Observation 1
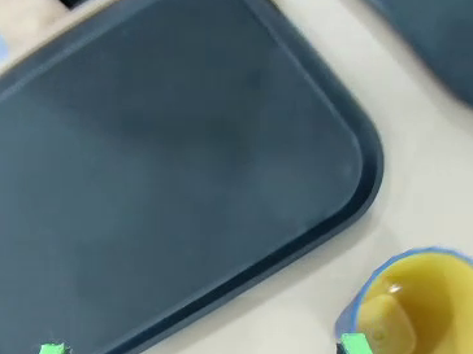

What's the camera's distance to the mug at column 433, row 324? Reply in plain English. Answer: The distance from the camera to the mug at column 433, row 324 is 26.5 centimeters.
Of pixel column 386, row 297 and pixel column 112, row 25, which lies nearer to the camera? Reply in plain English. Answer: Checking pixel column 386, row 297 against pixel column 112, row 25, the one with less depth is pixel column 386, row 297.
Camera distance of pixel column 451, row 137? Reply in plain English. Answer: The distance between the lens and pixel column 451, row 137 is 34.1 centimeters.
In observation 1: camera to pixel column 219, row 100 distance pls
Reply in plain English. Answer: From where the picture was taken, pixel column 219, row 100 is about 35.8 centimeters away.
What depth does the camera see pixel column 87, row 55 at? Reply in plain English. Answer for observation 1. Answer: Judging by eye, pixel column 87, row 55 is 38.1 centimeters from the camera.
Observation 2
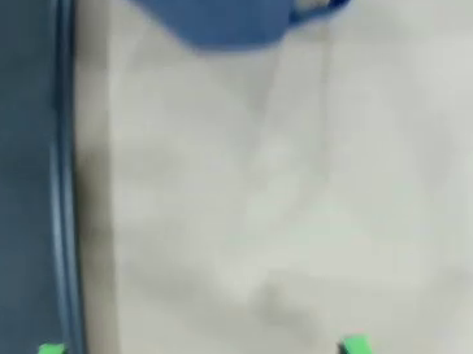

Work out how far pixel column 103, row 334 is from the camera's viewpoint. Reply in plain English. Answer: Pixel column 103, row 334 is at a depth of 21.5 centimeters.
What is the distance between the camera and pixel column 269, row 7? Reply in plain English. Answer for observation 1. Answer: In camera coordinates, pixel column 269, row 7 has a depth of 36.7 centimeters.
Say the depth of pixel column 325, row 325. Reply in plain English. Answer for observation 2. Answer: The camera is separated from pixel column 325, row 325 by 20.4 centimeters.
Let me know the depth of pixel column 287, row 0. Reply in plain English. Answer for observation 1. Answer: The estimated depth of pixel column 287, row 0 from the camera is 38.8 centimeters.
